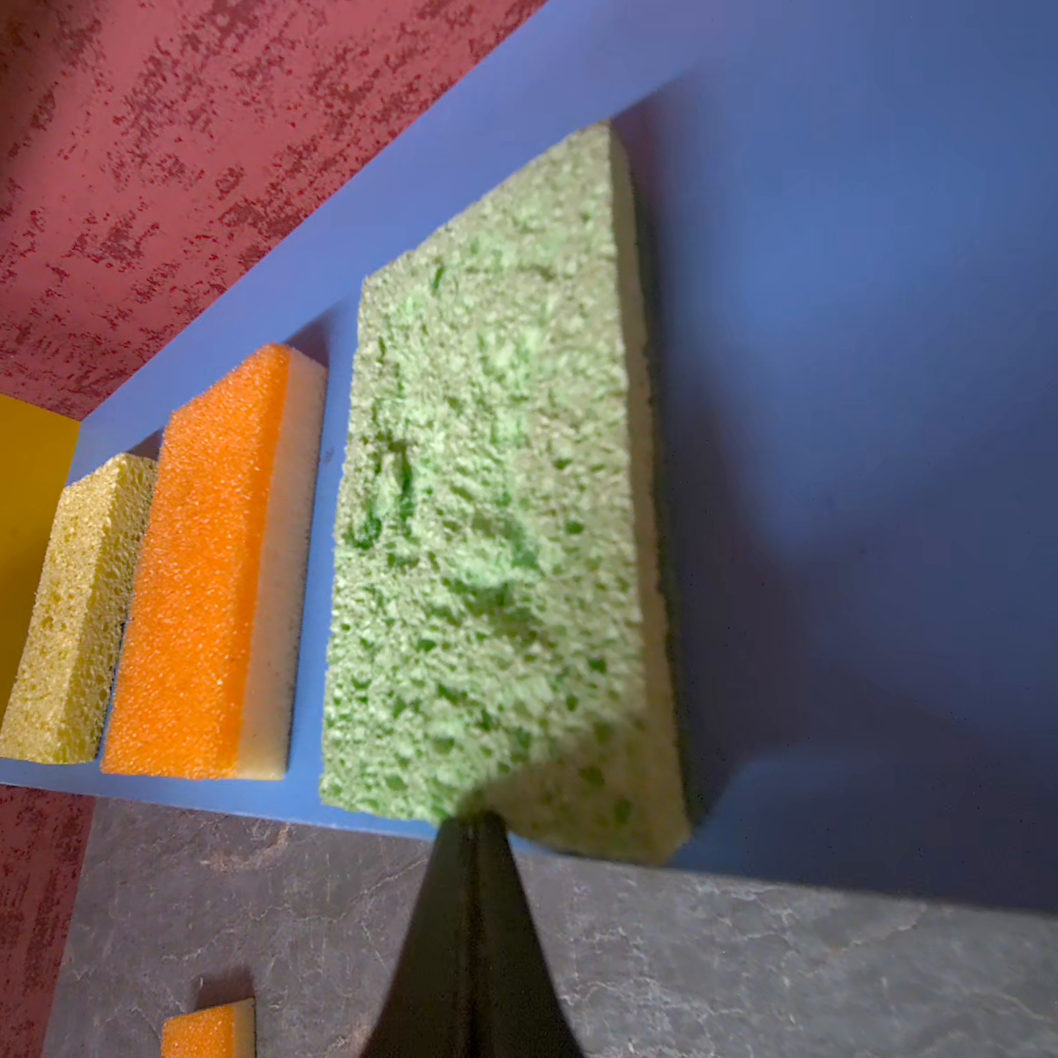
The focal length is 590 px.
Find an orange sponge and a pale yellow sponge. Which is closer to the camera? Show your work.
Orange sponge: pixel (204, 696), depth ≈ 15.1 cm
Pale yellow sponge: pixel (56, 707), depth ≈ 23.2 cm
Compare the depths: 15.1 < 23.2
Closer: orange sponge
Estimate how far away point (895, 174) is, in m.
0.093
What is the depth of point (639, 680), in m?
0.080
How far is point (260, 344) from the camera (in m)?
0.232
